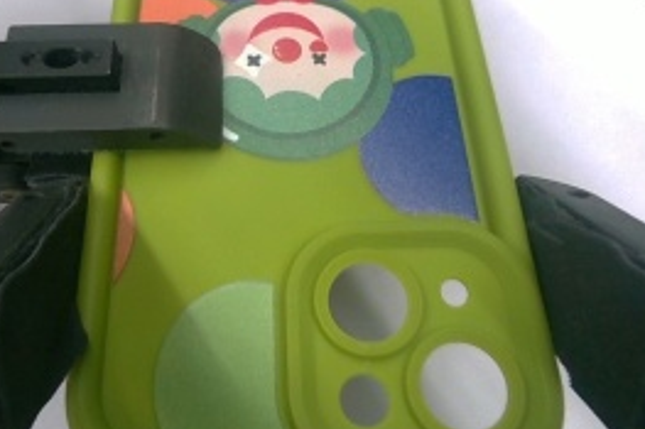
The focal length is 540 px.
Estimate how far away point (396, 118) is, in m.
0.095
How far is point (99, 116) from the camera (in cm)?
7.9
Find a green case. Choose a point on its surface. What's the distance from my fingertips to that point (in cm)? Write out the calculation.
Where the fingertips would meet: at (291, 202), depth ≈ 11.2 cm
Green case: at (349, 204), depth ≈ 8.9 cm
Forward = object depth - fingertip depth = 8.9 - 11.2 = -2.3 cm
Right of the fingertips ≈ 0.8 cm
Down from the fingertips ≈ -0.1 cm
Distance = sqrt(forward^2 + right^2 + down^2) = sqrt((-2.3)^2 + 0.8^2 + (-0.1)^2) = 2.4 cm
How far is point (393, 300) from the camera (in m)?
0.083
